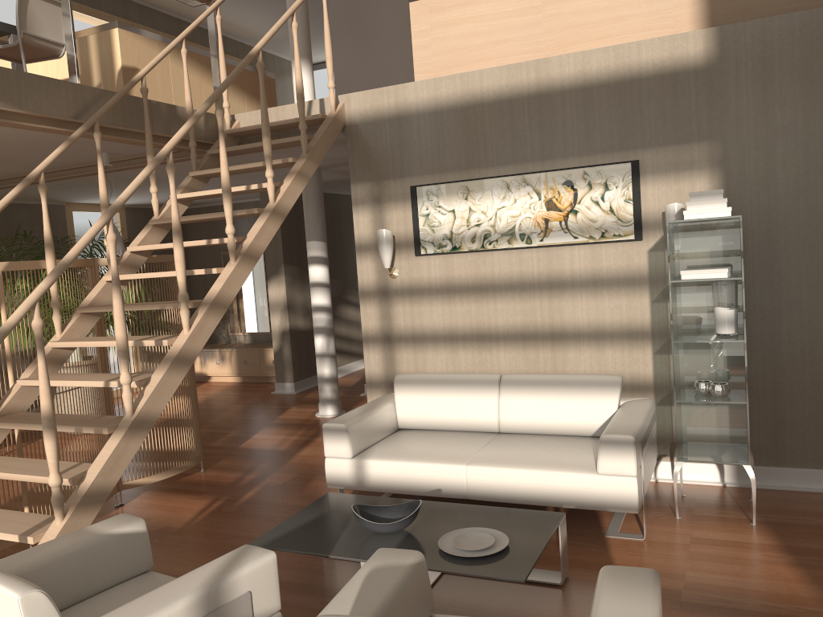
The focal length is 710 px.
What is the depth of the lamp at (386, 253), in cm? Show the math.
Edges: (385, 228), (390, 278)
Physical size ≈ 35.4 cm
Apparent size = √((390 − 385)² + (278 − 228)²) = 50 px
Distance = focal length × physical size ÷ apparent size = 710 × 35.4 ÷ 50 = 502.7 cm
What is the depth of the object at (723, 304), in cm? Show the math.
Edges: (724, 281), (725, 335)
Physical size ≈ 29.5 cm
Apparent size = √((725 − 724)² + (335 − 281)²) = 54 px
Distance = focal length × physical size ÷ apparent size = 710 × 29.5 ÷ 54 = 387.9 cm
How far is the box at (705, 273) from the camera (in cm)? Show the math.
Edges: (680, 274), (731, 271)
Physical size ≈ 27.7 cm
Apparent size = √((731 − 680)² + (274 − 271)²) = 51 px
Distance = focal length × physical size ÷ apparent size = 710 × 27.7 ÷ 51 = 385.6 cm
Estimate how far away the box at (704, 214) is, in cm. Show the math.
Edges: (683, 215), (731, 211)
Physical size ≈ 25.8 cm
Apparent size = √((731 − 683)² + (215 − 211)²) = 48 px
Distance = focal length × physical size ÷ apparent size = 710 × 25.8 ÷ 48 = 381.6 cm
